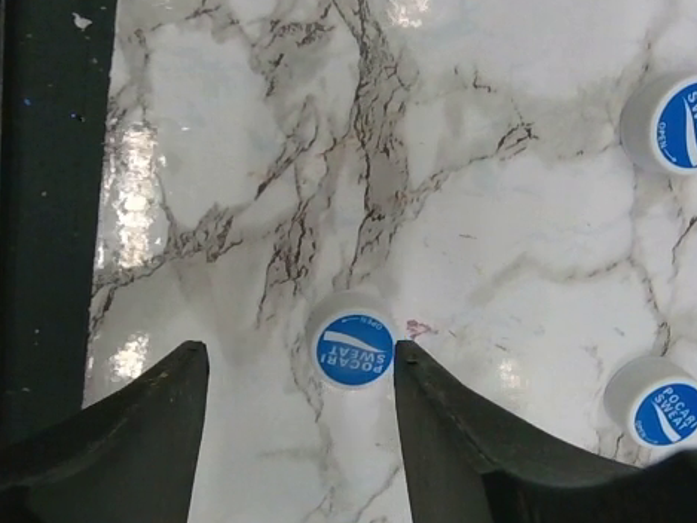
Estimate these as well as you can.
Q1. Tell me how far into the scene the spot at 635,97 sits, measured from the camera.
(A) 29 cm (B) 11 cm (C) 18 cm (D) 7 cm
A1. (C)

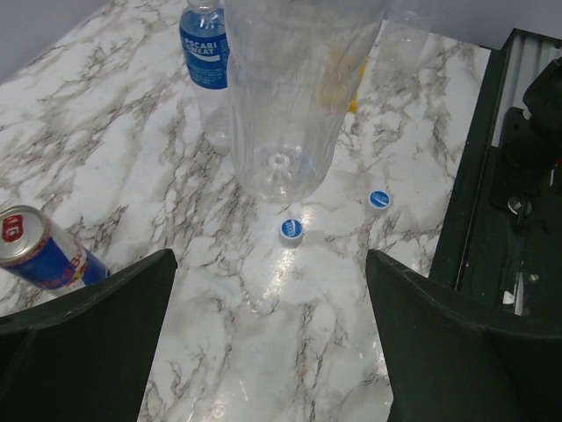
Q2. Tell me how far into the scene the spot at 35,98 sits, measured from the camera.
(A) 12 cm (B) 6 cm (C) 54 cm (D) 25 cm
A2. (C)

